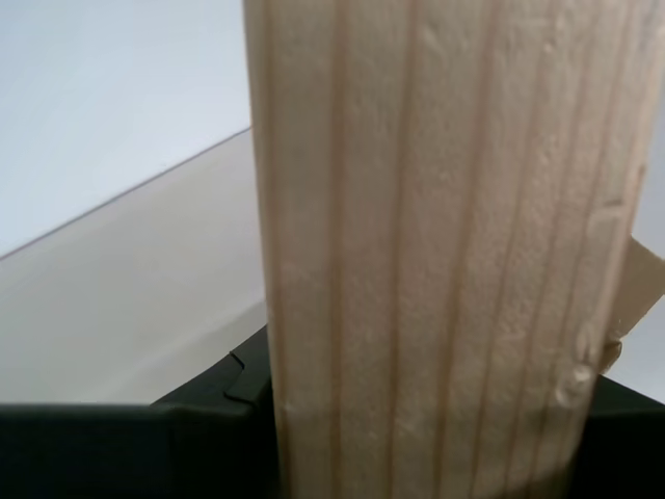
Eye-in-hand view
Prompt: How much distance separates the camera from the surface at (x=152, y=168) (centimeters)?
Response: Approximately 51.4 centimetres

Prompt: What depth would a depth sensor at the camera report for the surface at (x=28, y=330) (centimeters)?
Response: Approximately 42.9 centimetres

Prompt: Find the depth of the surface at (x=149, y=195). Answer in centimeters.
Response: Approximately 50.8 centimetres

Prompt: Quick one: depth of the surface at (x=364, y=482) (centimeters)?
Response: Approximately 6.4 centimetres

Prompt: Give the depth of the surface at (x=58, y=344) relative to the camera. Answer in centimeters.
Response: Approximately 42.3 centimetres

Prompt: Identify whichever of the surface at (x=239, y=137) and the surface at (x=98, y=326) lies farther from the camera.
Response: The surface at (x=239, y=137)

